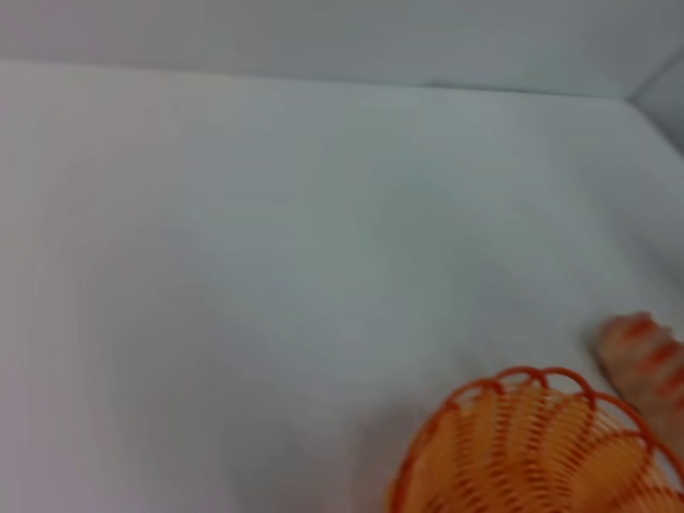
Give me the range from the camera to pixel (x=123, y=448). In inches, please. Number only. 9.1
Not the pixel distance, the real one: how far is pixel (x=613, y=129) from pixel (x=224, y=233), in inches? Number only. 20.1
distance camera pixel (x=79, y=107)
In inches, please. Number only. 12.7
Verify: pixel (x=613, y=129) has smaller depth from the camera than pixel (x=481, y=152). no
Depth reading at pixel (x=574, y=208), in inches? Number only. 20.5
What's the camera depth reading for pixel (x=224, y=233), in inches? Number only. 12.5
